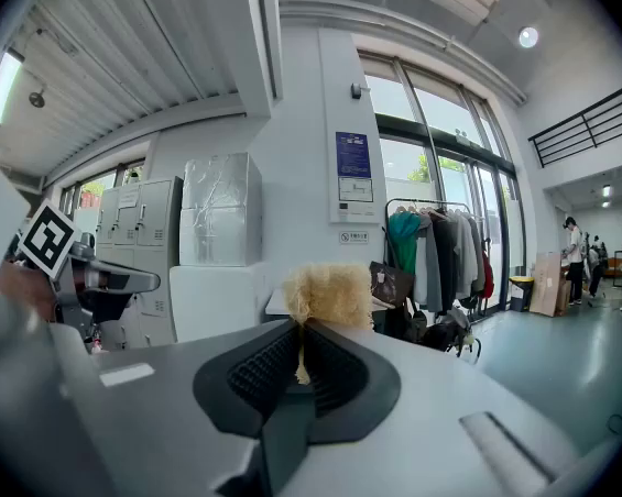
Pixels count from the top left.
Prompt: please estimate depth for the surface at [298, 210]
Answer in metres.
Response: 1.300 m.

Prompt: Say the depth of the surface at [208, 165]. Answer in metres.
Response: Approximately 0.833 m.

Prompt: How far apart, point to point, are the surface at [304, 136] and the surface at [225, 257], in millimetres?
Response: 1211 mm

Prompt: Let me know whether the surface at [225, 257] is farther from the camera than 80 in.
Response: nope

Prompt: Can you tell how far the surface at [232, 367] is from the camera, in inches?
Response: 2.1 in or so.

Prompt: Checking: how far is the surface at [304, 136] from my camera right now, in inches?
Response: 51.0 in from the camera.

